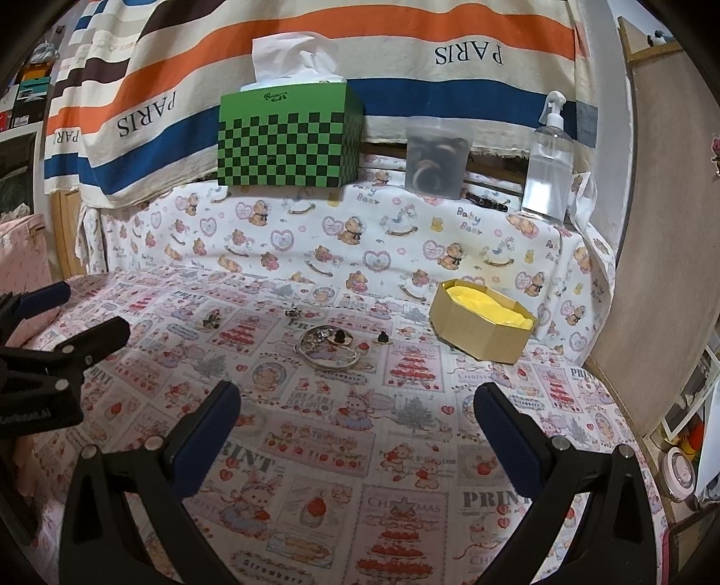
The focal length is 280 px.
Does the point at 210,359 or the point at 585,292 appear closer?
the point at 210,359

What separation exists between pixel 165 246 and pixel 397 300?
41.5cm

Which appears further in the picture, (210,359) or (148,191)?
(148,191)

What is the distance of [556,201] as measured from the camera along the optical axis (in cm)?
29.7

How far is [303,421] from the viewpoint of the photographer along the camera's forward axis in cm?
17.7

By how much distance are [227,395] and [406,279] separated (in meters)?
0.296

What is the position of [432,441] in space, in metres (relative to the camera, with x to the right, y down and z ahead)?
(0.052, 0.096, 0.170)

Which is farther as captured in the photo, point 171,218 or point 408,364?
point 171,218

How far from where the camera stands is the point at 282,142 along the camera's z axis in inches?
10.96

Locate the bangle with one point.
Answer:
[329,349]

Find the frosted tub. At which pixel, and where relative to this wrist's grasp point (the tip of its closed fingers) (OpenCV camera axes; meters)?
(435,162), offset (0.095, -0.210, 0.169)

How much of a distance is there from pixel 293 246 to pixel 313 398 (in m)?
0.224

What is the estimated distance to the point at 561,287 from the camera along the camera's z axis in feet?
0.949

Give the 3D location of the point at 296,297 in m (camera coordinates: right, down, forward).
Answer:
(-0.078, -0.008, 0.346)

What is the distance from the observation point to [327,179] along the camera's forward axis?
0.967 ft

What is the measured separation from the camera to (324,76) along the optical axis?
26.2 centimetres

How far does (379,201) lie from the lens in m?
0.317

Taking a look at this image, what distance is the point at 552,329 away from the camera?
33.7 centimetres

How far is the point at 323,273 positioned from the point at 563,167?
15.09 inches
